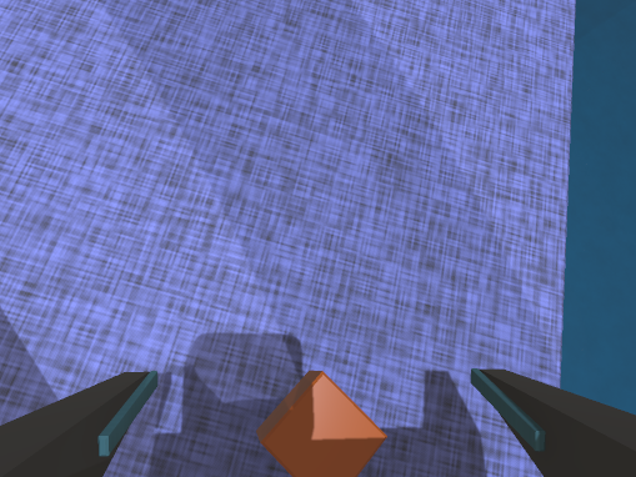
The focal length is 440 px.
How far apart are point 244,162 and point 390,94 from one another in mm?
74

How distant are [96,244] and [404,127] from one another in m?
0.132

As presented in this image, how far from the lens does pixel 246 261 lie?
161mm

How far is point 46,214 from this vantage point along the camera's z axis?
0.498 feet

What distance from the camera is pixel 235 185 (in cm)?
16.8

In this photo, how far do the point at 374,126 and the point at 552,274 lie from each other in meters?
0.095

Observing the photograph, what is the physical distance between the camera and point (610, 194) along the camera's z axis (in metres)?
1.128

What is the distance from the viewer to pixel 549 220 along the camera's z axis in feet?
0.622

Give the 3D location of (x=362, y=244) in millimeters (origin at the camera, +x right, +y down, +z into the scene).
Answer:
(17, 2, 171)

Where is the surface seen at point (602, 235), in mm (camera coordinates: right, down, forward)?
(688, -9, 1088)

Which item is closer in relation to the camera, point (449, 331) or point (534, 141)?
point (449, 331)

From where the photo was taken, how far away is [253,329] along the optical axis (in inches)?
6.07

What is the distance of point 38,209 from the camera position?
0.498 feet

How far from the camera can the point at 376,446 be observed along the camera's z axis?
0.127 meters

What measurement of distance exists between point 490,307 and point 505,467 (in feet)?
0.180

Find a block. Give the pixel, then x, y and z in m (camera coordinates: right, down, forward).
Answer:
(320, 437), at (0.001, 0.056, 0.124)
